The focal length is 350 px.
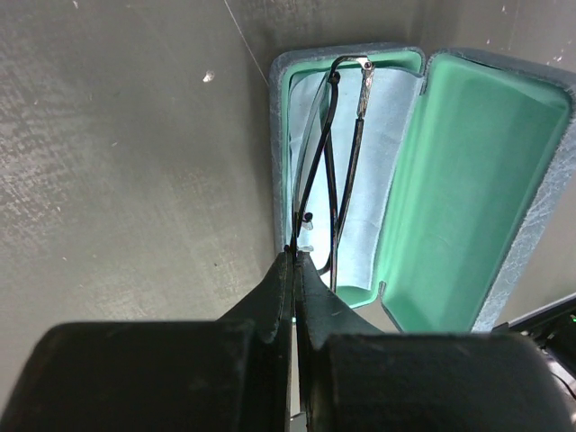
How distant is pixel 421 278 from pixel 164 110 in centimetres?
16.0

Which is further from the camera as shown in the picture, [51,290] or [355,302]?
[355,302]

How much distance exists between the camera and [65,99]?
0.128 metres

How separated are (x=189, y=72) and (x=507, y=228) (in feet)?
0.444

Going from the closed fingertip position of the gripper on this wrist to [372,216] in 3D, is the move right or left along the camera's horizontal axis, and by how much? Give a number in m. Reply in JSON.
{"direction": "right", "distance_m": 0.043}

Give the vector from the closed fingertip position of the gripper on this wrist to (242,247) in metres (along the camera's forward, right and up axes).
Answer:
(0.047, -0.029, 0.002)

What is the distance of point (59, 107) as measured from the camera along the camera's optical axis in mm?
129

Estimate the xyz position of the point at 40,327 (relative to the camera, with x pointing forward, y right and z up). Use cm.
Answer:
(18.1, -13.2, -5.8)

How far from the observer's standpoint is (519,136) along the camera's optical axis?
4.70 inches

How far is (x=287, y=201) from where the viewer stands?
6.60 inches

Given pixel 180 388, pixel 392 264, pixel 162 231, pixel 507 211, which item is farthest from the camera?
pixel 392 264

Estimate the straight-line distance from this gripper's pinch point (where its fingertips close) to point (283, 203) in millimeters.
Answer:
32

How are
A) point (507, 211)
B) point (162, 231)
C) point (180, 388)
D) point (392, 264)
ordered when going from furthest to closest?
point (392, 264), point (162, 231), point (507, 211), point (180, 388)

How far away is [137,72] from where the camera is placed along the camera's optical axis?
131 mm

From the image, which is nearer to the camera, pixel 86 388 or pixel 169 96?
pixel 86 388

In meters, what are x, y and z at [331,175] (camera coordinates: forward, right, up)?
(0.162, 0.018, 0.019)

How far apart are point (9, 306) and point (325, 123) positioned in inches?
6.85

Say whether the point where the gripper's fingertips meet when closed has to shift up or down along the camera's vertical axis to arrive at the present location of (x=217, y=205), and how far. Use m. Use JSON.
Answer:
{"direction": "up", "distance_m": 0.025}

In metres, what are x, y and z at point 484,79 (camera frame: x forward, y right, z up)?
(0.128, 0.070, 0.050)

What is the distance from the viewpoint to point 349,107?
6.07 inches

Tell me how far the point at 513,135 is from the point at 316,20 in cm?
8.7

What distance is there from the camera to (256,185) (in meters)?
0.177

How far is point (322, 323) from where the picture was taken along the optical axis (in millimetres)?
76

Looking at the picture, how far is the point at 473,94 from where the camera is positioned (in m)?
0.134

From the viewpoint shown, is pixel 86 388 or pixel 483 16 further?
pixel 483 16

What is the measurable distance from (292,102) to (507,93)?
0.078 m
